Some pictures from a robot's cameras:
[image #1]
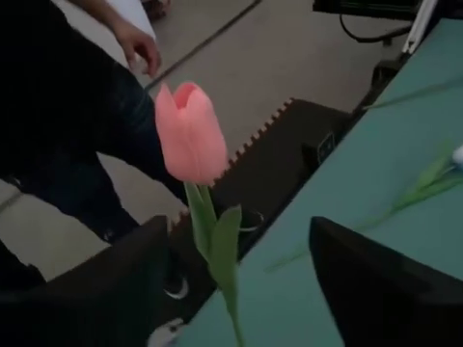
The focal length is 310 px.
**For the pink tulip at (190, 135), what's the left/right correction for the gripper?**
It's 20mm to the left.

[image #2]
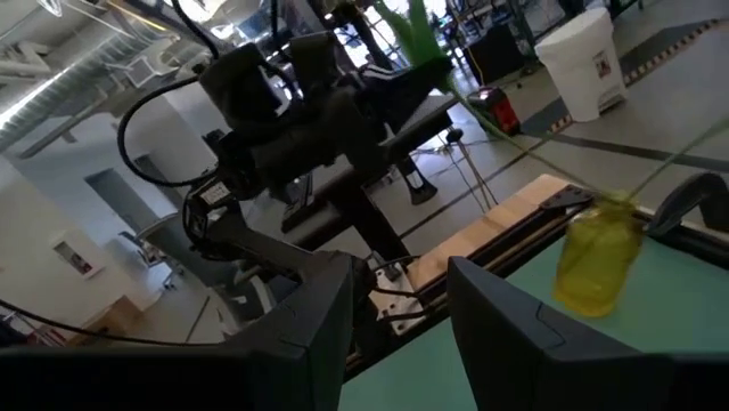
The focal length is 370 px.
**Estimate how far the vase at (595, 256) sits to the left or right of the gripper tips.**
Roughly 213mm to the right for the vase at (595, 256).

